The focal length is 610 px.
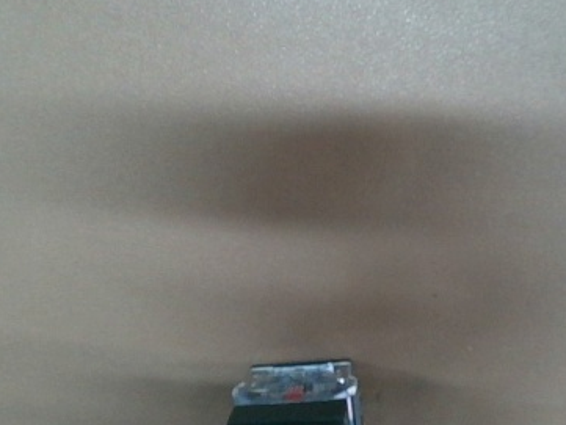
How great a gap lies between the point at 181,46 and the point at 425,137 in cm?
7.2

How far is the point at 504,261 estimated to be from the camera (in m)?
0.17

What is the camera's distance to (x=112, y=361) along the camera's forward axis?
194 mm

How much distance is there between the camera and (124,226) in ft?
0.60

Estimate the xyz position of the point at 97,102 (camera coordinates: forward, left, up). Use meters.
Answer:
(0.178, 0.052, 0.031)

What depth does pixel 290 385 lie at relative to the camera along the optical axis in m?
0.17

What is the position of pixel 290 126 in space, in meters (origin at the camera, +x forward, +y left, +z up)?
(0.172, -0.002, 0.024)

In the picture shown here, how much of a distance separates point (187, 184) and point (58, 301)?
0.187 ft

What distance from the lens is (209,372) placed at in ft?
0.63

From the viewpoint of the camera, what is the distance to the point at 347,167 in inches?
6.77

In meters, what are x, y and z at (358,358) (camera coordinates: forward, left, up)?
(0.183, -0.023, -0.045)

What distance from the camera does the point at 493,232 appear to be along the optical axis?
170 millimetres

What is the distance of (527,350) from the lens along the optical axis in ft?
0.58

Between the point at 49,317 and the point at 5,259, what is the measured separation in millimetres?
22

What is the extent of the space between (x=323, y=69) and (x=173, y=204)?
2.29 inches

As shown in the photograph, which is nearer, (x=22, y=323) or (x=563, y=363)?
(x=563, y=363)

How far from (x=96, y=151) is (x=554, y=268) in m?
0.14

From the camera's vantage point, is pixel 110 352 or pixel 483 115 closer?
pixel 483 115

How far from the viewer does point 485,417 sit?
0.18m

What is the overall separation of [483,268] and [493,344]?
24 mm
